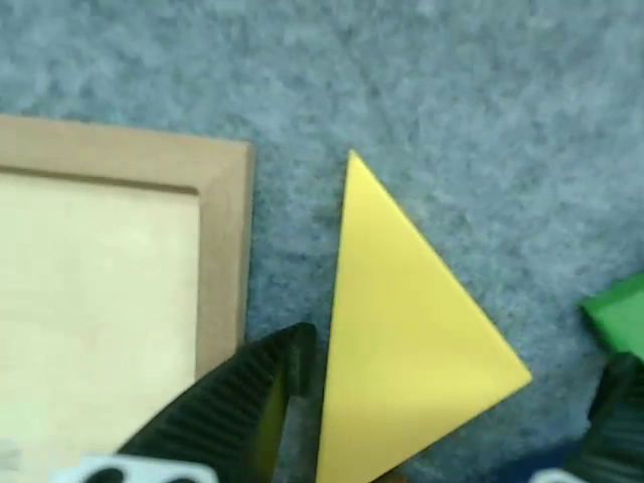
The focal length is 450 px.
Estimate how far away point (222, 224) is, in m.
0.098
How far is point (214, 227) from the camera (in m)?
0.099
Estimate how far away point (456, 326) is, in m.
0.104
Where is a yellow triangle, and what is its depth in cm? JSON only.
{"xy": [403, 322], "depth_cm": 10.4}
